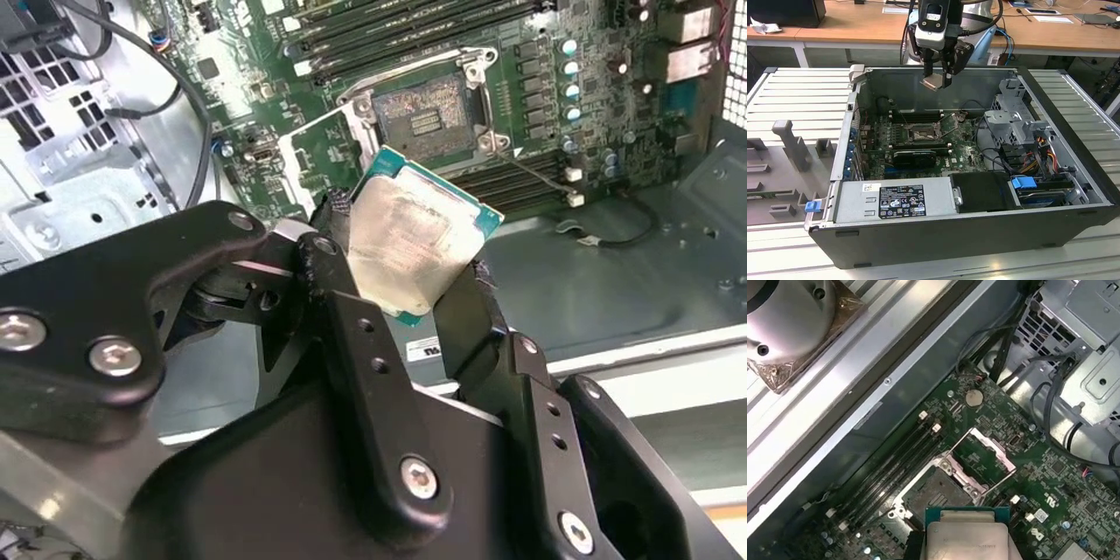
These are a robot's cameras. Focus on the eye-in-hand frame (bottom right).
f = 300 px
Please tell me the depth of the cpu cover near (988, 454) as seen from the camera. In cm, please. Around 33.3 cm.
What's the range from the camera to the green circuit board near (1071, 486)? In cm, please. About 32.2 cm from the camera.
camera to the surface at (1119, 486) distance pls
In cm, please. 31.3 cm, roughly.
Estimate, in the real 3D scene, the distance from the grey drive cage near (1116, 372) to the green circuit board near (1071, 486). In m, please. It comes to 0.136 m.
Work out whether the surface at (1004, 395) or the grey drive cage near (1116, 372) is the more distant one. The surface at (1004, 395).
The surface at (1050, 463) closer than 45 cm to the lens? yep
